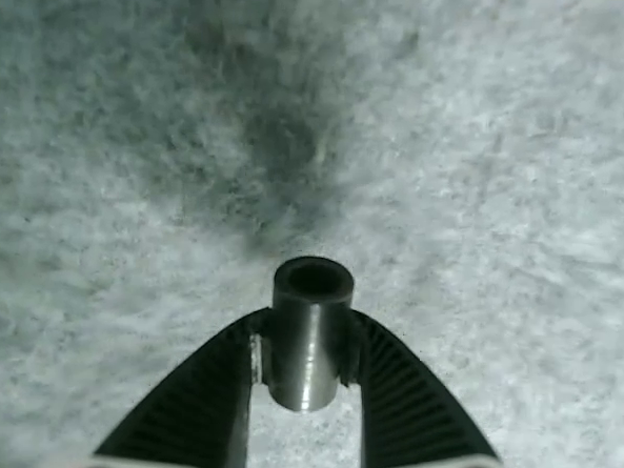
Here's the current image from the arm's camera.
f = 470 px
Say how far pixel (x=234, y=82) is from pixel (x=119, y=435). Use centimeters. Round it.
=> 8 cm
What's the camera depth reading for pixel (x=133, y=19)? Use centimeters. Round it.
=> 12 cm
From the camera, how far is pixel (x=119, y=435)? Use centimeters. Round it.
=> 8 cm
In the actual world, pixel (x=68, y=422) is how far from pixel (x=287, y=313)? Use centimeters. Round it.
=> 12 cm
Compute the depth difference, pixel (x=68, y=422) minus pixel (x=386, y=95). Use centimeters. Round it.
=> 6 cm
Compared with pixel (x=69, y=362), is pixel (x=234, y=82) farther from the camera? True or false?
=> False
